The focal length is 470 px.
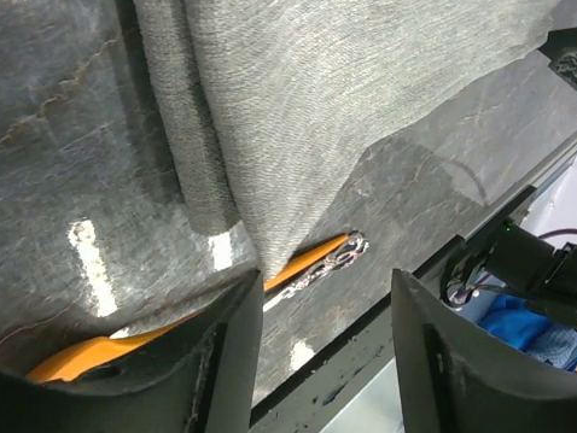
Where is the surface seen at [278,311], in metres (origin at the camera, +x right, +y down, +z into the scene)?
(-0.005, 0.050, 0.248)

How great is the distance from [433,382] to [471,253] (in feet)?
1.36

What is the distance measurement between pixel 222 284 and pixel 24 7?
0.409ft

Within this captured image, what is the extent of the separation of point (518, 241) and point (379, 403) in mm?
247

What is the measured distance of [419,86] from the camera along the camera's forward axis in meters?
0.22

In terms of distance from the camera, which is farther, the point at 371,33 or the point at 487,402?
the point at 371,33

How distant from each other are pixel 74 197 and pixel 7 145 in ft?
0.07

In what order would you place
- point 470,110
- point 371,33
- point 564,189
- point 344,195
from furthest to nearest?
point 564,189 > point 470,110 > point 344,195 > point 371,33

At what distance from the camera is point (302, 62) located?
150mm

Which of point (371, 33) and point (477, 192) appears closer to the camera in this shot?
point (371, 33)

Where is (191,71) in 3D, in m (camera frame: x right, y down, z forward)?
(-0.025, -0.038, 0.127)

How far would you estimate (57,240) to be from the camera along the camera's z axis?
133 mm

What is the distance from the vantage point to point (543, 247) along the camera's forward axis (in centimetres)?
47.6

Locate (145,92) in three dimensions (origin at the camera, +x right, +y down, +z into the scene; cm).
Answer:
(-3.7, -3.3, 12.8)

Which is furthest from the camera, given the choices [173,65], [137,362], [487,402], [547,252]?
[547,252]

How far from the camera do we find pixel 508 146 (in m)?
0.40

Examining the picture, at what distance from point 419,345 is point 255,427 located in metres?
0.23

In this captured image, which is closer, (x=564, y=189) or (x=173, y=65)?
(x=173, y=65)

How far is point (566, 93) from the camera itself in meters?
0.46

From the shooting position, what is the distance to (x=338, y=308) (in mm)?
307

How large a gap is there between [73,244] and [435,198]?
0.838 feet

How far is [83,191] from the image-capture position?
130 millimetres

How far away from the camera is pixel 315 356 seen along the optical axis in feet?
1.09
